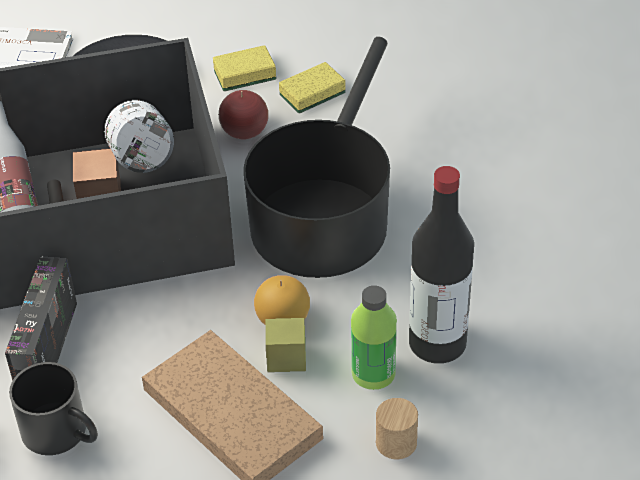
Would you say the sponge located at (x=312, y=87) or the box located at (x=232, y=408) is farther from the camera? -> The sponge
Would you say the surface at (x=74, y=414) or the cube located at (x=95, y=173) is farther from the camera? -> The cube located at (x=95, y=173)
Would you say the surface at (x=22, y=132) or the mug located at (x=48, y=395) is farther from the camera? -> The surface at (x=22, y=132)
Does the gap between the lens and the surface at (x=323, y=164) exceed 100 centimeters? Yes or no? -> Yes
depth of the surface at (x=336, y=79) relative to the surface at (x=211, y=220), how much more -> Roughly 30 centimeters
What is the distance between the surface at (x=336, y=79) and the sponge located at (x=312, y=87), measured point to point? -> Roughly 4 centimeters
